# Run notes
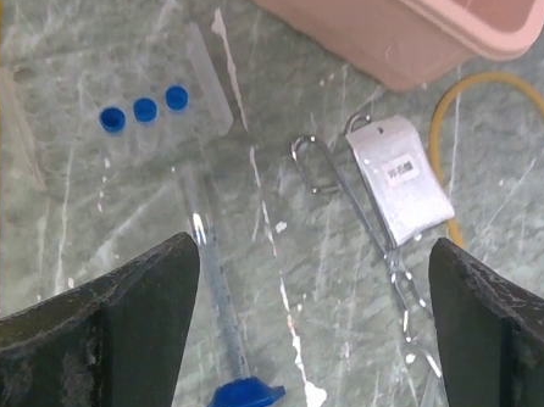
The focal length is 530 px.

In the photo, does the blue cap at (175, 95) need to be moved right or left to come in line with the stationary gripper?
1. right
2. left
1
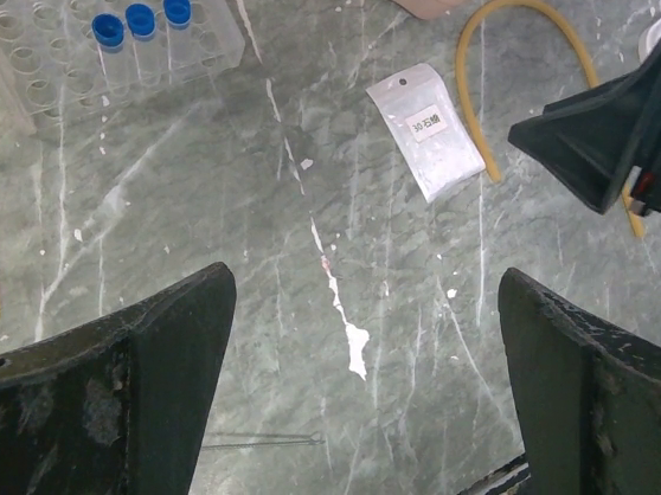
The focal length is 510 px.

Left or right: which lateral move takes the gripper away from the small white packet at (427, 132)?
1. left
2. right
1
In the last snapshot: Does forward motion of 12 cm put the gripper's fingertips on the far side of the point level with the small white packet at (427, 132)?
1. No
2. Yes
1
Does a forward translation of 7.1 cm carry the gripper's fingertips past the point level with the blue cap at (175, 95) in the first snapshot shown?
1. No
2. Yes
1
